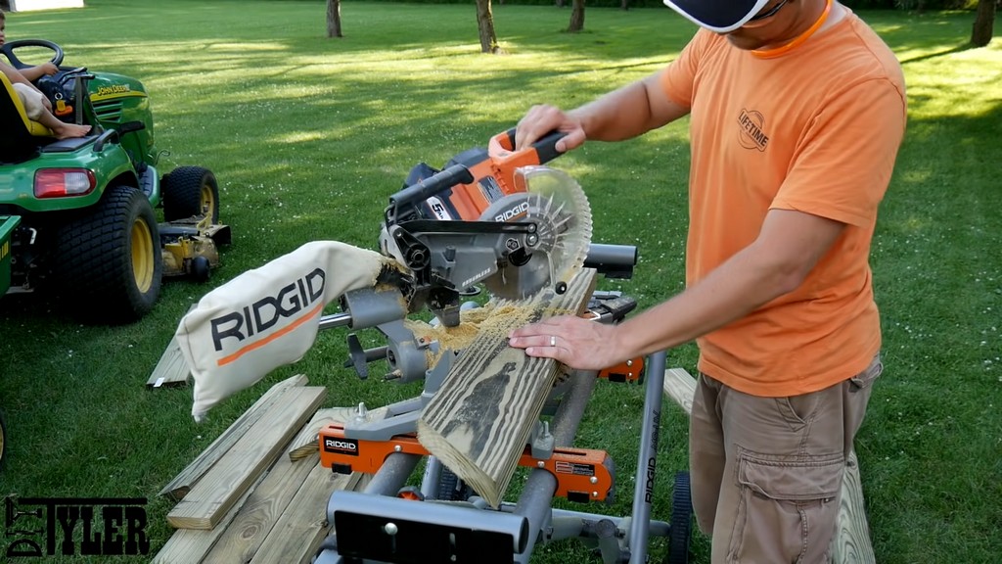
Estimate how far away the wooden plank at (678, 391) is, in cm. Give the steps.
Edge pixels: (683, 368), (683, 410)
Physical size ≈ 22.8 cm
Apparent size = 410 - 368 = 42 px
Focal length ≈ 830 px
Depth = focal length · physical size / apparent size = 830 · 22.8 / 42 = 450.6 cm
